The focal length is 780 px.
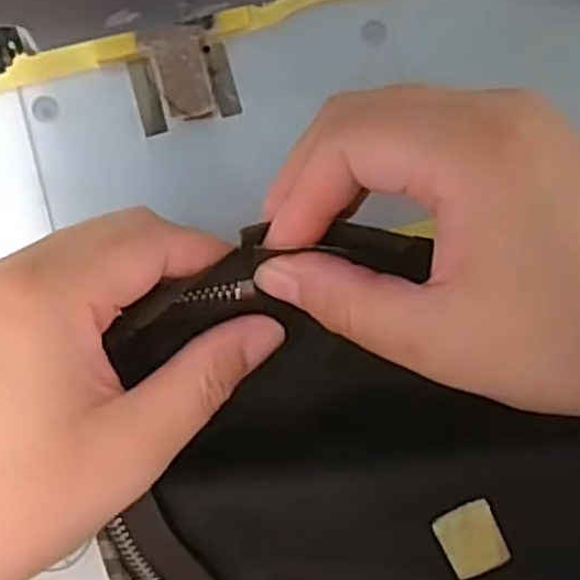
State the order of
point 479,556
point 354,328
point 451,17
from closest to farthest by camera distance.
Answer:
point 354,328 → point 479,556 → point 451,17

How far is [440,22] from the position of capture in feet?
0.93

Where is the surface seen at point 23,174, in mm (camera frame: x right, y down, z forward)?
(-91, -39, 261)

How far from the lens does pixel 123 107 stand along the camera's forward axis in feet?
0.88

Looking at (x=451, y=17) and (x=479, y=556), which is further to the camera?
(x=451, y=17)

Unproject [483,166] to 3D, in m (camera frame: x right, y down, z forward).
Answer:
(0.043, -0.027, 0.183)

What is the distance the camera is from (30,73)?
0.26 meters

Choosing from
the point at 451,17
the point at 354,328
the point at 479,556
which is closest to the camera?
the point at 354,328

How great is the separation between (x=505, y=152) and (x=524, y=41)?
0.12 metres

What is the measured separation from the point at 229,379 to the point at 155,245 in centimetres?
4.1

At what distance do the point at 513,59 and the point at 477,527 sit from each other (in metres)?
0.16

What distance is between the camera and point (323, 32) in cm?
27.8

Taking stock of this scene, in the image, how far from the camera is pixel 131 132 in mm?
266

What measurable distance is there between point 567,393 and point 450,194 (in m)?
0.06

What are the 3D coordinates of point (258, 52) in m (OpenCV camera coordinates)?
(-0.012, -0.082, 0.275)

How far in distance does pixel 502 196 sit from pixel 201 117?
0.390ft

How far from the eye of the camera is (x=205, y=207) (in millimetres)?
267

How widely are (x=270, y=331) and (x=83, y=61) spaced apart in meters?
0.12

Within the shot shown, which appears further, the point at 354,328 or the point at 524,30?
the point at 524,30

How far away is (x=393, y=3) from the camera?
28.2 centimetres

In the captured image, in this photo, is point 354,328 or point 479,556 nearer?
point 354,328

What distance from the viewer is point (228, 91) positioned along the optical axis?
27.1 centimetres

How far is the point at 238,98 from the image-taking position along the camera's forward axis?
27.2 centimetres
